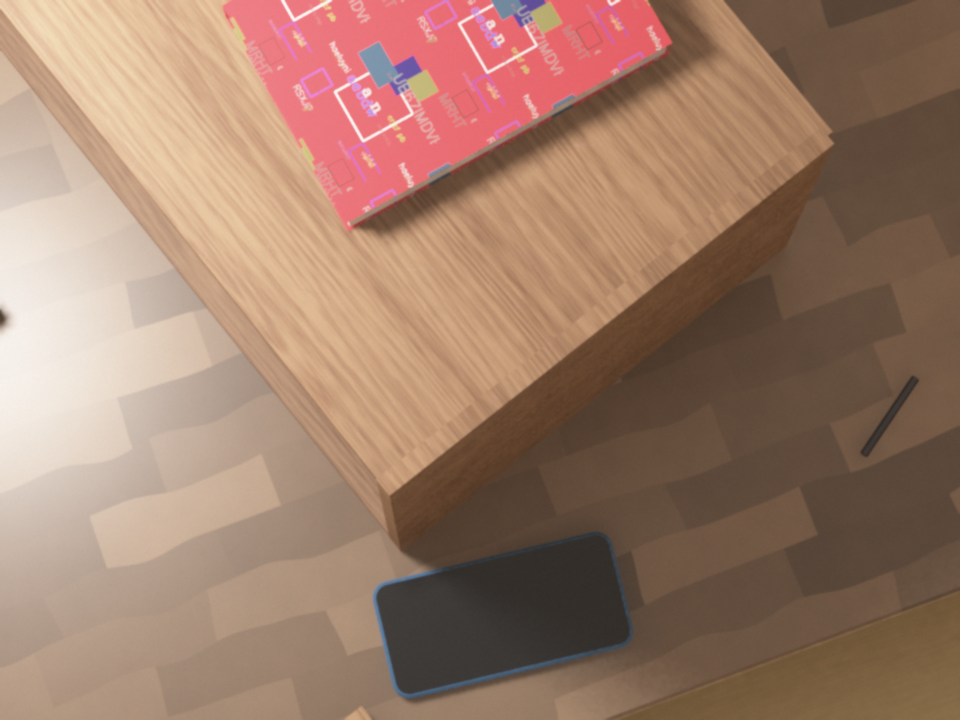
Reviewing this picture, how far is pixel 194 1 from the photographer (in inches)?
72.90

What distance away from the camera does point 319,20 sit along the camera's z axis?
1826mm

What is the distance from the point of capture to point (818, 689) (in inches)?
109.09

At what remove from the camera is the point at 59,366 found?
6.924 ft

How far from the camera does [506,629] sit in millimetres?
2078

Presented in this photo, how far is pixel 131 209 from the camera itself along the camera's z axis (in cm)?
211.4

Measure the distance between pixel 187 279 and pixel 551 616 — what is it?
0.971ft

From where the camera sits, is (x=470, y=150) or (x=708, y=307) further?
(x=708, y=307)

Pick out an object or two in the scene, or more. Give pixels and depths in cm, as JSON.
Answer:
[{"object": "phone", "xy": [502, 615], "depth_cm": 207.9}]

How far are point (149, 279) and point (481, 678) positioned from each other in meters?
0.31

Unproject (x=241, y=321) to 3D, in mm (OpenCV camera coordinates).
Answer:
(-142, -23, 2104)

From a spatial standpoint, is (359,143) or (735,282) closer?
(359,143)

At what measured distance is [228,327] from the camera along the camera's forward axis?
6.900 feet

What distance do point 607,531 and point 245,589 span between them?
0.714 feet

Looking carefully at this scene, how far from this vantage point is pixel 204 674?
2082 mm

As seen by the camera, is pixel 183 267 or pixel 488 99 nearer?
pixel 488 99

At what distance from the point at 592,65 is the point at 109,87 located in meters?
0.25

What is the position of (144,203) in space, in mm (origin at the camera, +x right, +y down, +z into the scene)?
(-201, -94, 2115)
